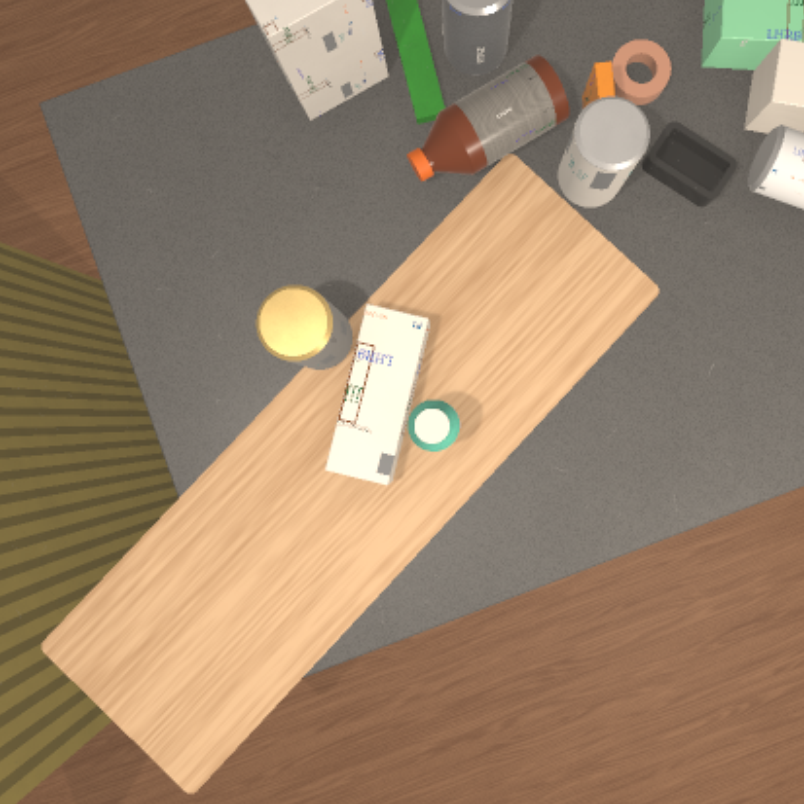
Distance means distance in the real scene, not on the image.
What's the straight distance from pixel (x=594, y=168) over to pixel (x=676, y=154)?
6.2 in
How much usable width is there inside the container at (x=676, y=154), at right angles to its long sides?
1.4 in
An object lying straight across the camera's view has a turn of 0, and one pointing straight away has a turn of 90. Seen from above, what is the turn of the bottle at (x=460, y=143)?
31°
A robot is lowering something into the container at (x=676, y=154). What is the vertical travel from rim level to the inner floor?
0.9 in
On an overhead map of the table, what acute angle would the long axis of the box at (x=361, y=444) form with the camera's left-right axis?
76°
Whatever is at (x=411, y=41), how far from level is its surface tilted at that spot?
0°
